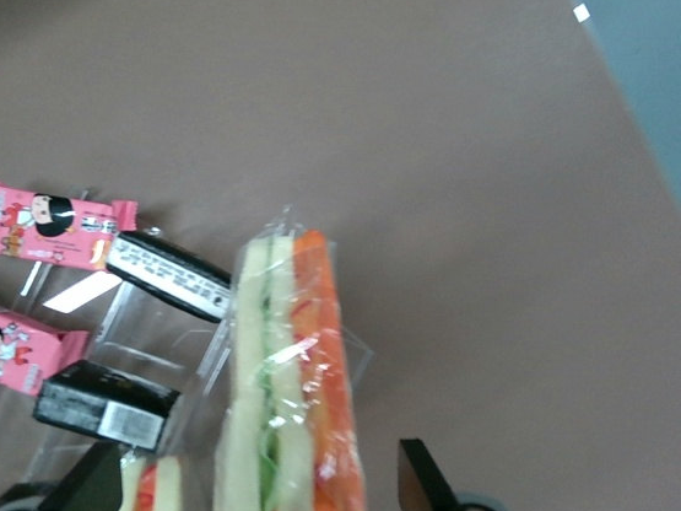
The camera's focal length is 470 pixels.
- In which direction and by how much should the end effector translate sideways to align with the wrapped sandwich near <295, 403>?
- right 10 mm
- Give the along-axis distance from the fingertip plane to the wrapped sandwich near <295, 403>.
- around 44 mm
